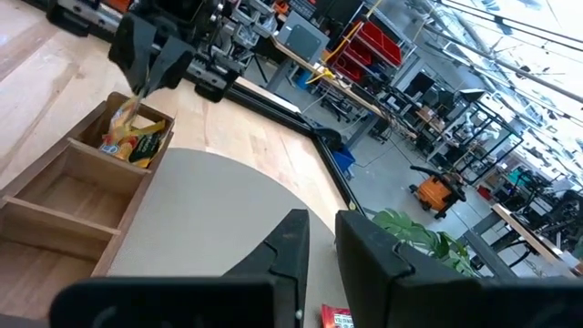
In the pointing direction, the distance still to close between the jaws and the wooden tray at (x=71, y=199) is 135 millimeters.
The TCP must translate sideways to align with the wooden tray at (x=71, y=199), by 208 millimeters left.
